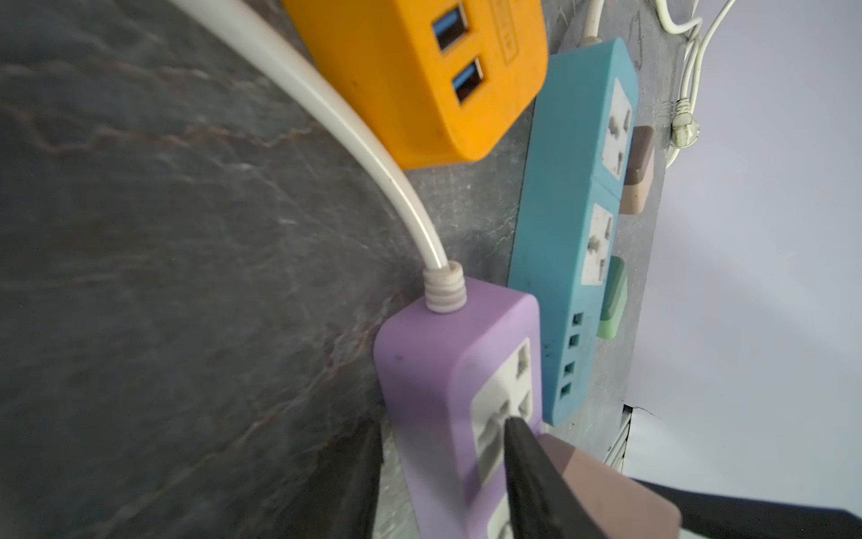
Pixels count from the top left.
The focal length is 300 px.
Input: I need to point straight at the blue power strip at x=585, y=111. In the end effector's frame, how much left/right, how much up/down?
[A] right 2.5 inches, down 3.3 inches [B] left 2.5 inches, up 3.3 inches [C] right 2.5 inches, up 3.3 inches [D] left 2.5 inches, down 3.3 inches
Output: [C]
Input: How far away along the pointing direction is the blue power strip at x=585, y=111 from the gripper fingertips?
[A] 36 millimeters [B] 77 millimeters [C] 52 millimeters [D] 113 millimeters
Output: [B]
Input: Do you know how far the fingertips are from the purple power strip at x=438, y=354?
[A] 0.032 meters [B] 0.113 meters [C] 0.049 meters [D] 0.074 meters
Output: [A]
